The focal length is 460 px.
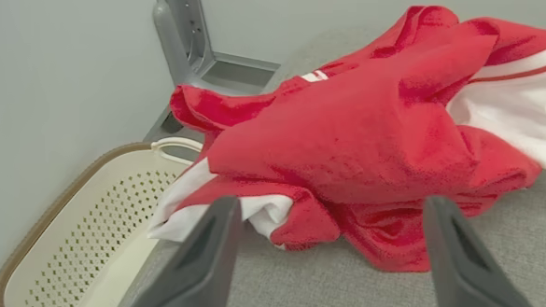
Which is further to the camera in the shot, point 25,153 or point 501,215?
point 25,153

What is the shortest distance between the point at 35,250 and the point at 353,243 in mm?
462

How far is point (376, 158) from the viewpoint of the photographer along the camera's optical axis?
0.22 meters

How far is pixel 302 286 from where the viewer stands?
0.27 metres

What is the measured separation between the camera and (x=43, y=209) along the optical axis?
60.6cm

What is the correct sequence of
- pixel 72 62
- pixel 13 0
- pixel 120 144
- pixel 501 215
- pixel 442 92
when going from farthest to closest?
pixel 120 144
pixel 72 62
pixel 13 0
pixel 501 215
pixel 442 92

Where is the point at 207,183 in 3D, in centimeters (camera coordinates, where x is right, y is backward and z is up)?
(-4.1, -29.6, -1.9)

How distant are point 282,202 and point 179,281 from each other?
0.544 ft

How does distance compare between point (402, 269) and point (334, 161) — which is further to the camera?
point (402, 269)

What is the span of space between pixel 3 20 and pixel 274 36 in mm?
500

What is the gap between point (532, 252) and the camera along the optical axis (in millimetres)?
262

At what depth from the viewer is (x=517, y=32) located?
0.837 feet

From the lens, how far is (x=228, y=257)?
0.09 metres

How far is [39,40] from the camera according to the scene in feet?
1.88

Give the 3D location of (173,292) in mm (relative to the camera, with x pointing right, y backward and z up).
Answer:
(-17, -78, -24)

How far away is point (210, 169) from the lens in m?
0.28

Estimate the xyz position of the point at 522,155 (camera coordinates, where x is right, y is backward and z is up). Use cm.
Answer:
(13.5, -23.4, 0.0)

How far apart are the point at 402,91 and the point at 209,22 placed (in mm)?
792

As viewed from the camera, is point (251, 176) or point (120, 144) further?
point (120, 144)

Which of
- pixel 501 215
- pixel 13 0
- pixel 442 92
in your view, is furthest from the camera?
pixel 13 0

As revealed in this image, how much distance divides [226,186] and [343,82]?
9.2 centimetres

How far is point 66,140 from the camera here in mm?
636

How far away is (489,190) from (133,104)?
650mm
